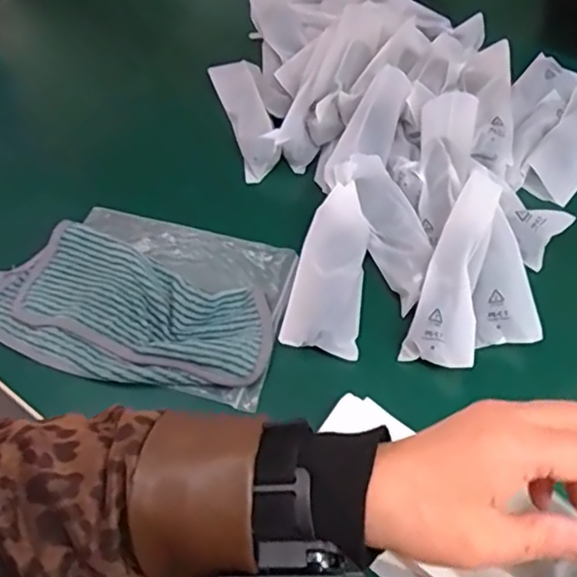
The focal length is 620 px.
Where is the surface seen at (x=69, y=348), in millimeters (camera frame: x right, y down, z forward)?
(-168, 46, 492)

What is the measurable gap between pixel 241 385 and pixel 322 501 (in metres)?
0.19

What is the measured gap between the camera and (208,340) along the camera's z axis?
483mm

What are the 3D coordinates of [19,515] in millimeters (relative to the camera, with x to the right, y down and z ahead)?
(-122, 104, 294)

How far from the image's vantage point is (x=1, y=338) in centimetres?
50.5

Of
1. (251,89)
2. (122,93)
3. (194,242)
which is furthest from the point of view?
(122,93)

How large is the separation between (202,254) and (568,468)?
36.1 centimetres

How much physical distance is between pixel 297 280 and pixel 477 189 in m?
0.16

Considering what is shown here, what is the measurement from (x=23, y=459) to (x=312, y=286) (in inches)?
9.95

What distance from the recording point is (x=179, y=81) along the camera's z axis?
3.328ft

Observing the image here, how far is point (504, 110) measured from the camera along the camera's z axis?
1.884 ft

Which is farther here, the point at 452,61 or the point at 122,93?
the point at 122,93

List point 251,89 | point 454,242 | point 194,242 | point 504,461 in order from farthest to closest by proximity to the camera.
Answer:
point 251,89 → point 194,242 → point 454,242 → point 504,461

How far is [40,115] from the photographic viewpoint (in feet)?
3.06

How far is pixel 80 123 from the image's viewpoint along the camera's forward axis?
1.00 m

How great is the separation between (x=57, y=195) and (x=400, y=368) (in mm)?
814

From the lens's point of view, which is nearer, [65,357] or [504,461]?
[504,461]

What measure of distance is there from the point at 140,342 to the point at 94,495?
0.651 ft

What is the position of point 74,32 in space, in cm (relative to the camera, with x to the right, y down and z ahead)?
(-29.1, -35.0, 86.0)

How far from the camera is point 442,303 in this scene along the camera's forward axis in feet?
1.52

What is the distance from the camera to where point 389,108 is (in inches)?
21.97

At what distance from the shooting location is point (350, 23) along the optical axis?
0.62 m

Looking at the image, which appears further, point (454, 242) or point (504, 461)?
point (454, 242)
